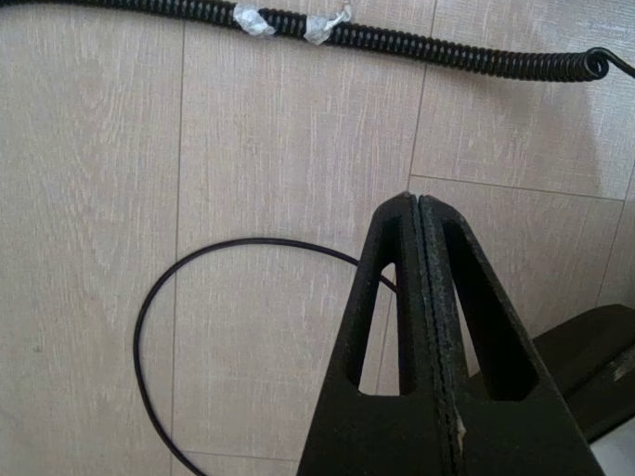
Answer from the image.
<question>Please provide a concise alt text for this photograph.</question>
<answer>A black gripper is seen above a light wood-look floor with a coiled black cable and a thin black cable.</answer>
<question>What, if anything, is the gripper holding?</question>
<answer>Nothing visible</answer>
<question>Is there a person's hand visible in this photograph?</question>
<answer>No, no person's hand is visible.</answer>
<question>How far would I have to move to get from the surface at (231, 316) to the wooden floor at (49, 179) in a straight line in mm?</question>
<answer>162 millimeters</answer>
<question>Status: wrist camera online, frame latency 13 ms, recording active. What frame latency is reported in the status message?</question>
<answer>The reported frame latency is 13 ms.</answer>
